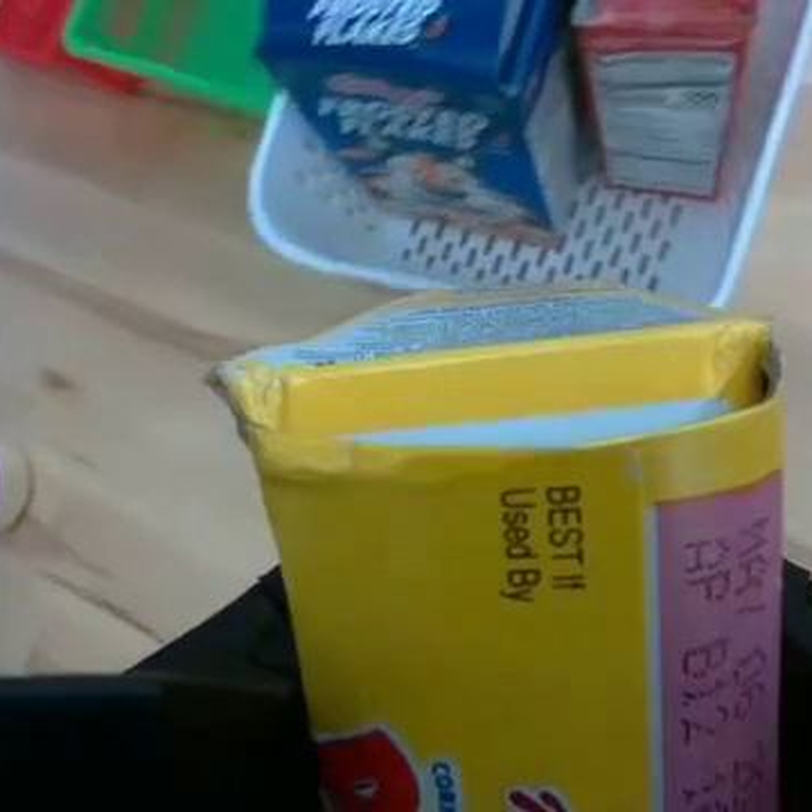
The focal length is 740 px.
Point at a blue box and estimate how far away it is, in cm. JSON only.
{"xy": [425, 80], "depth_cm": 17.9}
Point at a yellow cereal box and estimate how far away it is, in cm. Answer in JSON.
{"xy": [515, 438], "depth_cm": 5.3}
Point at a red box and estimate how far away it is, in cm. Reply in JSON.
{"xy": [659, 46], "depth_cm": 18.0}
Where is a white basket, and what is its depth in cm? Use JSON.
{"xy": [659, 244], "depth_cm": 27.6}
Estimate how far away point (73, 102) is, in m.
0.355
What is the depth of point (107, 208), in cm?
34.4
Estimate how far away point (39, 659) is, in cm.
33.1
